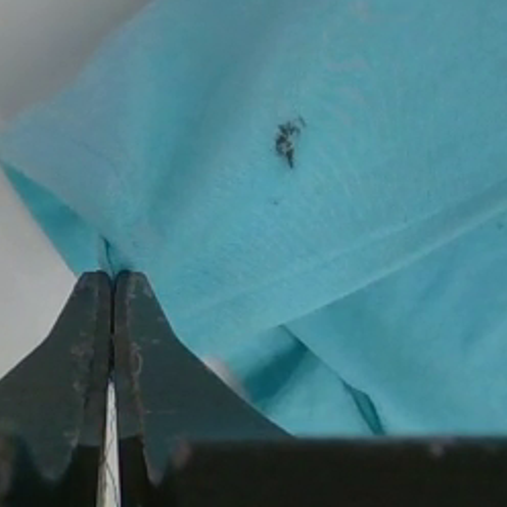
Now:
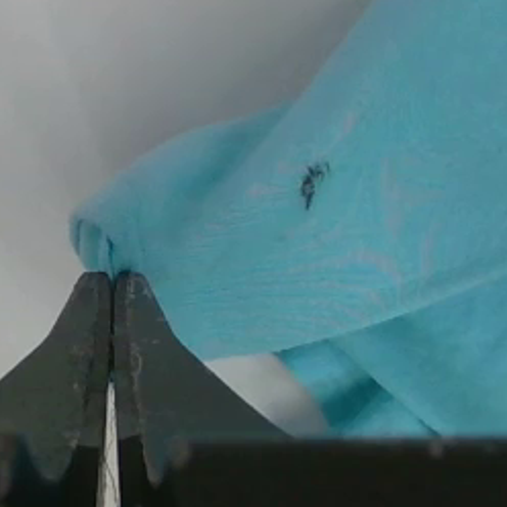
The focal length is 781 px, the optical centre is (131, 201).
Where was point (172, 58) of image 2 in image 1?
[78, 14]
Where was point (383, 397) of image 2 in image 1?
[309, 364]
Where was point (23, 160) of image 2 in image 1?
out of view
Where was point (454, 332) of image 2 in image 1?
[390, 291]
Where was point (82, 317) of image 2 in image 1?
on the gripper
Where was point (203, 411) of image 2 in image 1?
on the gripper
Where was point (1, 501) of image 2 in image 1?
on the gripper
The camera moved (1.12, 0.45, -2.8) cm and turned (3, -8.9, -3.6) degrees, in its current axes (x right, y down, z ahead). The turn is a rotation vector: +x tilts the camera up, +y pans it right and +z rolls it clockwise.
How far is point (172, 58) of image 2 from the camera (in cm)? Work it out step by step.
Same point in image 1: (78, 14)
Lens distortion: small
With the camera's turn undone = (78, 14) rotated by (-3, 8.9, 3.6) degrees = (210, 57)
Disparity in x = 210 - 172 = 38 px
Pixels from centre = 210 - 131 = 79 px
Depth = (focal length * move right - pixels from centre * move ahead) / disparity = (781 * 1.12 - 79 * (-2.8)) / 38 = (874.72 - (-221.2)) / 38 = 1095.92 / 38 = 28.8 cm
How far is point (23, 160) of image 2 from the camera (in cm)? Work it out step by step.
Same point in image 1: out of view, so can't triangulate
Depth: about 32.0 cm
